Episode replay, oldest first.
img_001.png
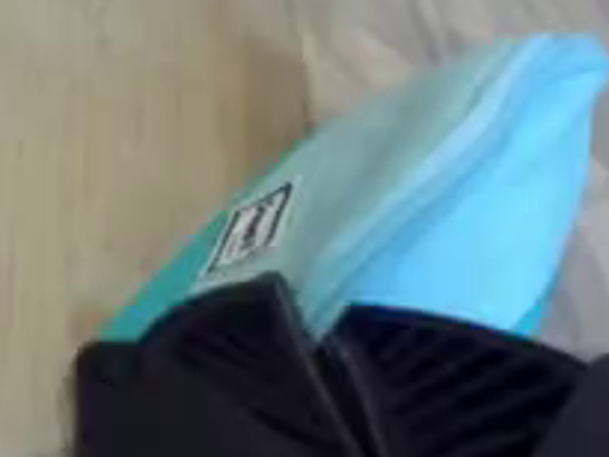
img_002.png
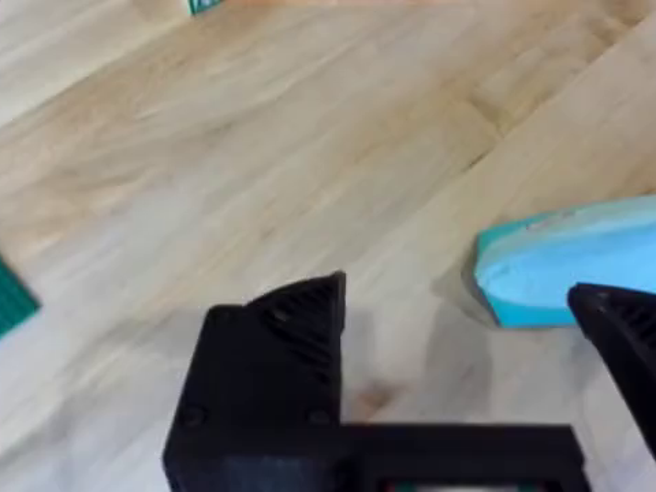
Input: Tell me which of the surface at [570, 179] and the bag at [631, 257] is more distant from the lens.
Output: Farther: the surface at [570, 179]
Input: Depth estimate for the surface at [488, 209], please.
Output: I'd estimate 384mm.
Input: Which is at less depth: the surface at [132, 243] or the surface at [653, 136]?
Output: Looks like the surface at [132, 243].
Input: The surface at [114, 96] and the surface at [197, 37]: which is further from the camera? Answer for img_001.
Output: Looks like the surface at [197, 37].
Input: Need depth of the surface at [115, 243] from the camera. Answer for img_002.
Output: The camera is 342mm from the surface at [115, 243].
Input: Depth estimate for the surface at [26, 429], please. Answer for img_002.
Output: The camera is 308mm from the surface at [26, 429].
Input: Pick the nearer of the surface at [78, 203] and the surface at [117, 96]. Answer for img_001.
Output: The surface at [78, 203] is closer to the camera.
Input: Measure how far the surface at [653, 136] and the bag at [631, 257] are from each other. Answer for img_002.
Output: ~184mm
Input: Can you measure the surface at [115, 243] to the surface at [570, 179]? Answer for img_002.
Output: About 351mm apart.
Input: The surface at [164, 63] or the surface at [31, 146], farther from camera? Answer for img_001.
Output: That's the surface at [164, 63].
